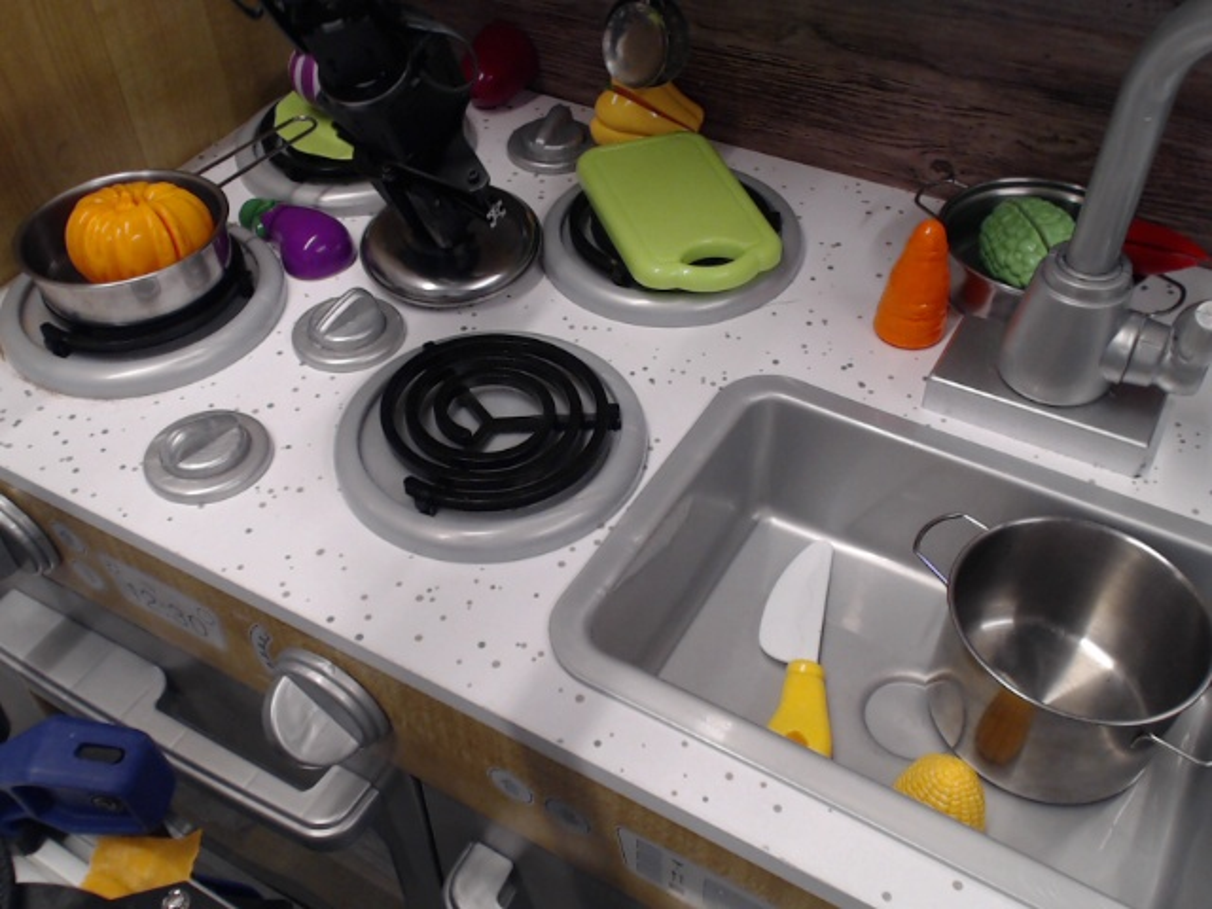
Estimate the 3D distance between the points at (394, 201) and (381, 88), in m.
0.089
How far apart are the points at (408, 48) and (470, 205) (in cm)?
7.1
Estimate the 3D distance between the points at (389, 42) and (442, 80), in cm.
3.6
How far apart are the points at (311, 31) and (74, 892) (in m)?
0.318
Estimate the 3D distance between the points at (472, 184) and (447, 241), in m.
0.053
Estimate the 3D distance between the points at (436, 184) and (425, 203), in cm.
1.0
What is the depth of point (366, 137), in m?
0.503
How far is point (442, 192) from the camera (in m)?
0.510
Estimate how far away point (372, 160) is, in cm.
52.7
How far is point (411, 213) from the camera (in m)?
0.561
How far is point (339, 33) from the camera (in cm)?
44.2
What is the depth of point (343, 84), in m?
0.465
